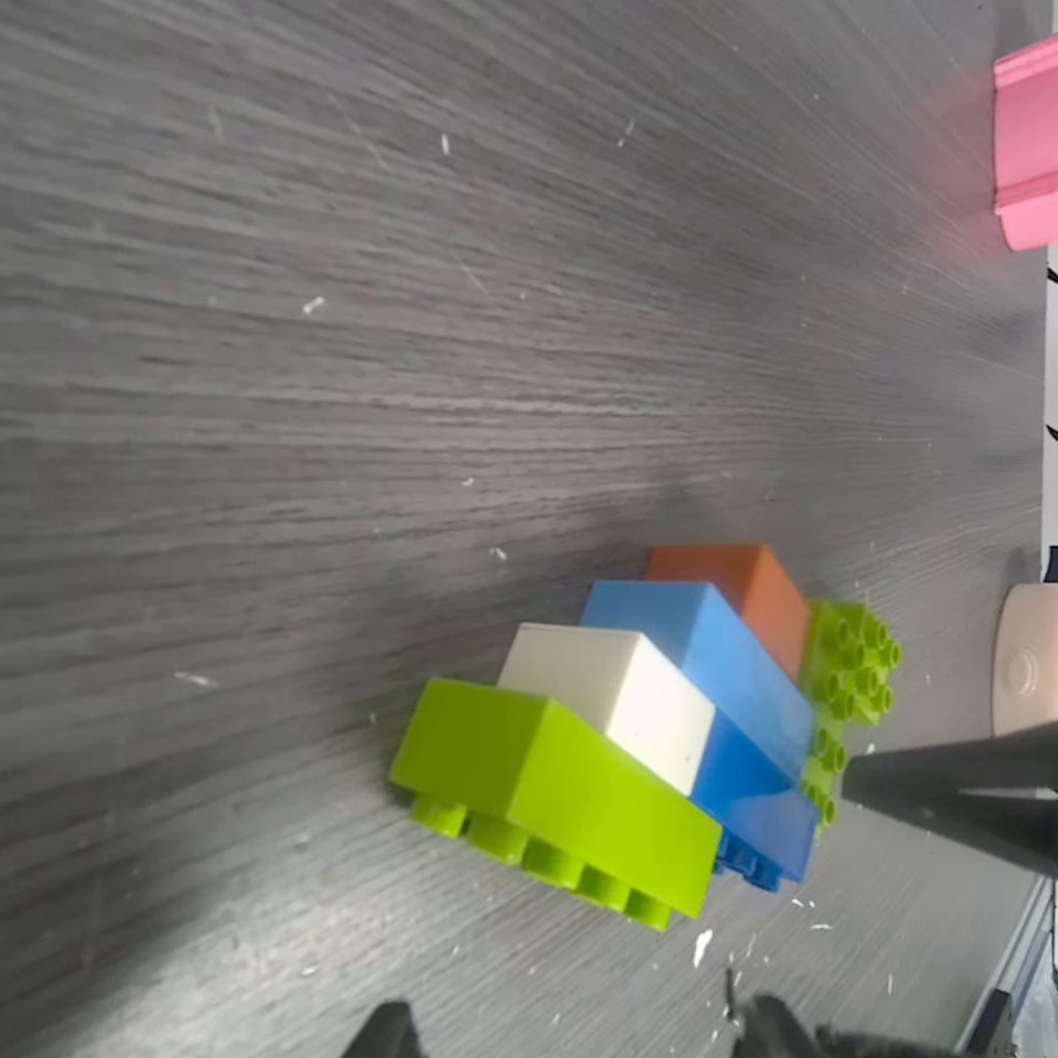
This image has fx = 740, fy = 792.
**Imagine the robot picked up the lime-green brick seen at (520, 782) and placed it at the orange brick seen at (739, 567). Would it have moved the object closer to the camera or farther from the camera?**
farther

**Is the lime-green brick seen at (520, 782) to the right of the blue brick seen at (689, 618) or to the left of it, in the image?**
left

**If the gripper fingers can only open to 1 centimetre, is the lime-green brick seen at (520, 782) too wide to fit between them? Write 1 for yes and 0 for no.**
1

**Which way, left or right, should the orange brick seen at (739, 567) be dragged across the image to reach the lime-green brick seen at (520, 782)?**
left

